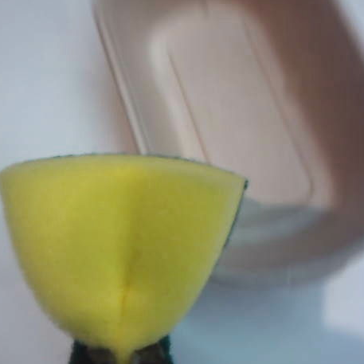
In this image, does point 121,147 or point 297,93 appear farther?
point 121,147

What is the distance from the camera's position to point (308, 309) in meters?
0.185

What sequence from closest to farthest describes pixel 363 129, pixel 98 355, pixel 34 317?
1. pixel 98 355
2. pixel 363 129
3. pixel 34 317

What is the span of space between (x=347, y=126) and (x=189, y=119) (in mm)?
83

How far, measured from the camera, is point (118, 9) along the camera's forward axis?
0.238 metres

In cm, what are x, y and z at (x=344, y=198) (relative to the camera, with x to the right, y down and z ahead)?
(7.9, 0.8, 18.3)

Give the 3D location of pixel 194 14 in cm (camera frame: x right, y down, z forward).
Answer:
(0.7, -10.2, 22.2)

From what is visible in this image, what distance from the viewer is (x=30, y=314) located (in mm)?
212

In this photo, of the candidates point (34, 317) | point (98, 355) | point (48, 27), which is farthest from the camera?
point (48, 27)

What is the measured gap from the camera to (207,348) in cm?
18.9

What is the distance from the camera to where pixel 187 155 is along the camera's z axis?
206mm

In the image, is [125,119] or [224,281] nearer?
[224,281]

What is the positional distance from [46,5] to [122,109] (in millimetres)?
106

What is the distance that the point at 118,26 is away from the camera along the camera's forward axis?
0.237 meters

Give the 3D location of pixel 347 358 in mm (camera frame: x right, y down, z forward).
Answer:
(78, 84, 178)

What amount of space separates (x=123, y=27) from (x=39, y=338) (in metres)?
0.199

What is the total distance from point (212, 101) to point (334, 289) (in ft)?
0.389

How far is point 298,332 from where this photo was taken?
18.4 centimetres

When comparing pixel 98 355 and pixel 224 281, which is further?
pixel 224 281

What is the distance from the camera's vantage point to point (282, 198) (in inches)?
7.64

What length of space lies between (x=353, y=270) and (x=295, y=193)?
0.151 ft

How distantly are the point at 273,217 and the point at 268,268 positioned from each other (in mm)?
27

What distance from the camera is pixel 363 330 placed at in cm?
17.9
